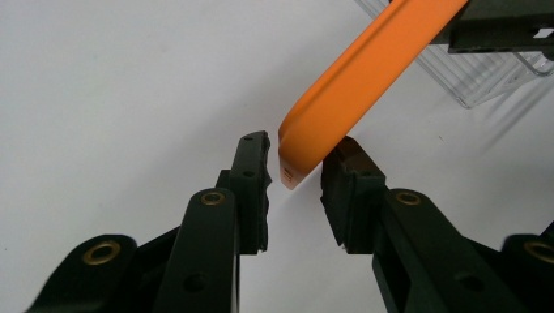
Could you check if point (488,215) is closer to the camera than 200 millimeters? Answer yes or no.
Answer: no
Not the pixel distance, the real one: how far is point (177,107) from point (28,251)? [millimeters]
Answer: 169 millimeters
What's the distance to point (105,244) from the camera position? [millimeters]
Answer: 62 millimeters
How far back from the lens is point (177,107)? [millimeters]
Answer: 260 millimeters
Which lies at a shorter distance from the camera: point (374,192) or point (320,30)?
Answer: point (374,192)
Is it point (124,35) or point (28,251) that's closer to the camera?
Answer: point (28,251)
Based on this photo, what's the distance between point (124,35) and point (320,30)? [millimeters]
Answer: 191 millimeters
